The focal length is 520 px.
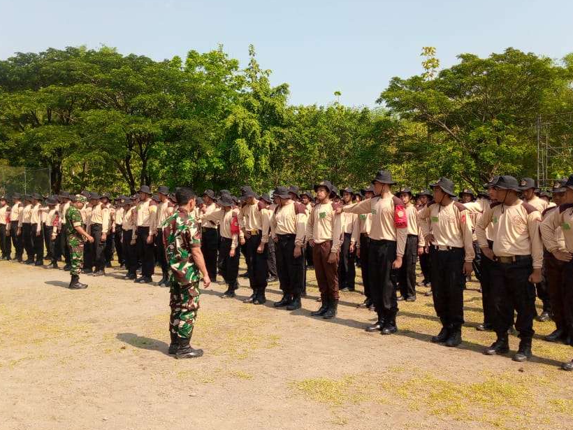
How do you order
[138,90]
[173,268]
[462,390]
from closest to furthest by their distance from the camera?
[462,390], [173,268], [138,90]

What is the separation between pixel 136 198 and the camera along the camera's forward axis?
13.6 metres

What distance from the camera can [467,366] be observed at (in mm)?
6169

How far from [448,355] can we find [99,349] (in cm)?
453

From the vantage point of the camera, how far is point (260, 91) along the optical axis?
26935 mm

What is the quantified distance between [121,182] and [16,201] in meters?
21.6

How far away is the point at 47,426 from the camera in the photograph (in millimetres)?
4493

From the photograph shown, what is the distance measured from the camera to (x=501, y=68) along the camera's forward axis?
75.9 ft

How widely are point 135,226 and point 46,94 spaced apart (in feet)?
63.5

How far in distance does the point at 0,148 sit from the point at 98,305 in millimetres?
26753

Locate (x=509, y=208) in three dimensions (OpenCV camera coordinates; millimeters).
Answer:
(2807, -90, 6597)

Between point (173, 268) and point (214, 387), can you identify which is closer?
point (214, 387)

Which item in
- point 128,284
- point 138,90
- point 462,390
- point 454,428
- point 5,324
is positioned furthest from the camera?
point 138,90

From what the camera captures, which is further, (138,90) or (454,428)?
(138,90)

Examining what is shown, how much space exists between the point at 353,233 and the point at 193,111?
19579mm

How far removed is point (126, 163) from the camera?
1164 inches

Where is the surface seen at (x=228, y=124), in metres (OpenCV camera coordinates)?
(-2.84, -4.44, 25.35)

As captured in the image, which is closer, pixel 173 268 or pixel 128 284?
pixel 173 268

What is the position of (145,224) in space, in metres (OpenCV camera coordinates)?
(-3.41, 0.24, 12.48)

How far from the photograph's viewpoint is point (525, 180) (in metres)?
8.11

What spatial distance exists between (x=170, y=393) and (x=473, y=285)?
334 inches

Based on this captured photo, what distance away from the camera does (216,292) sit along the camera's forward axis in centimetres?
1128

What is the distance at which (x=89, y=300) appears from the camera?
1019 centimetres
